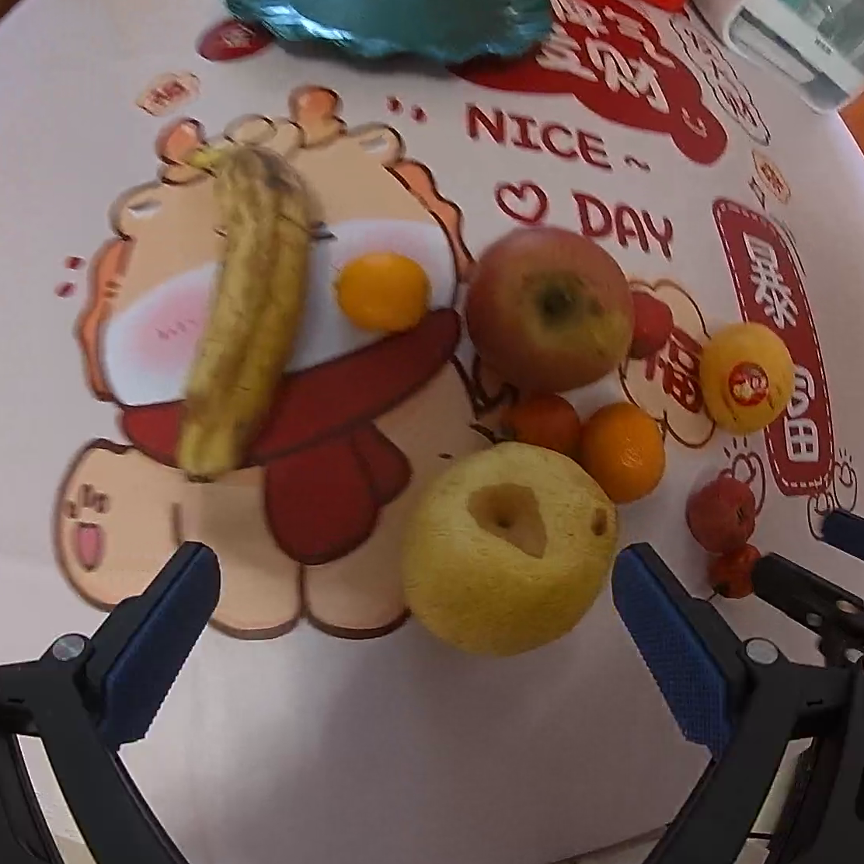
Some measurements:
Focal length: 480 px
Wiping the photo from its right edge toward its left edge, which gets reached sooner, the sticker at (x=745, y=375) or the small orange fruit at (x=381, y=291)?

the sticker

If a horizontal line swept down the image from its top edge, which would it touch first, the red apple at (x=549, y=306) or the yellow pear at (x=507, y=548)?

the red apple

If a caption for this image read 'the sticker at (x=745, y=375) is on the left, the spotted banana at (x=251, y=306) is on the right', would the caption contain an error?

yes

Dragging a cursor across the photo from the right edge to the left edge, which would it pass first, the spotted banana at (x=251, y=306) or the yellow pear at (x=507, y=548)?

the yellow pear

